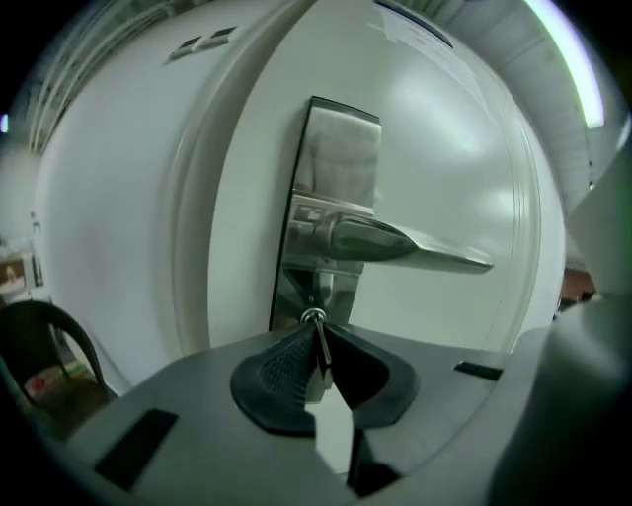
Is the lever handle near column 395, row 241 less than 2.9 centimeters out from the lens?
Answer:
nope
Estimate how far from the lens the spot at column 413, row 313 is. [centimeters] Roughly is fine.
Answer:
15 centimeters
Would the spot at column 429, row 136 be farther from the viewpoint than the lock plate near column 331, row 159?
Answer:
yep
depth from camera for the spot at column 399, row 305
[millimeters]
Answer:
143 millimeters
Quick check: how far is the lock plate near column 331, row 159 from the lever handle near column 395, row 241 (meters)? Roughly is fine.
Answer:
0.09 meters
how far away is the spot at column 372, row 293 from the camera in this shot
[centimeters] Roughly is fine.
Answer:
14 centimeters
